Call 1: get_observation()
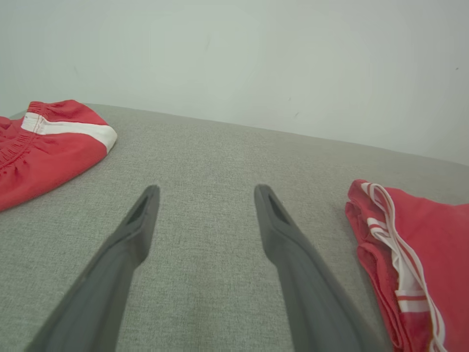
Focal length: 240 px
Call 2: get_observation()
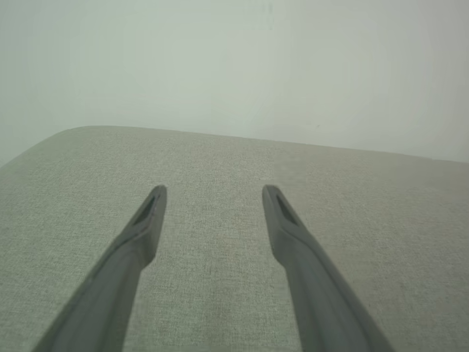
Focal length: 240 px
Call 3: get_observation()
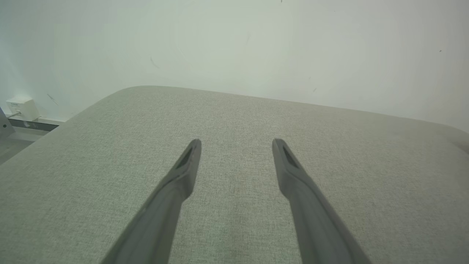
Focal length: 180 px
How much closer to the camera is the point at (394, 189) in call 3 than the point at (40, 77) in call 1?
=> 13.1in
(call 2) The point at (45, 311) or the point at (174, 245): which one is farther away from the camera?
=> the point at (174, 245)
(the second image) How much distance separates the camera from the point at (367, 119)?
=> 26.6in
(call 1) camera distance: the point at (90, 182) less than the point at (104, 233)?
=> nope
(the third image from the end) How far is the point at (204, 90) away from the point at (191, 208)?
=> 18.6in
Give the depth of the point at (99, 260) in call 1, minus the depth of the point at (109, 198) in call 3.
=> -5.1in
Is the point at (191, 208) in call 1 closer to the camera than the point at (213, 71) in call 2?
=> yep
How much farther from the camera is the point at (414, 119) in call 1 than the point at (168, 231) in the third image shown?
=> 26.3in
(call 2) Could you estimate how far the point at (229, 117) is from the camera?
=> 26.1in
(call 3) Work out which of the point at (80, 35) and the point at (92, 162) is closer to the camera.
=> the point at (92, 162)
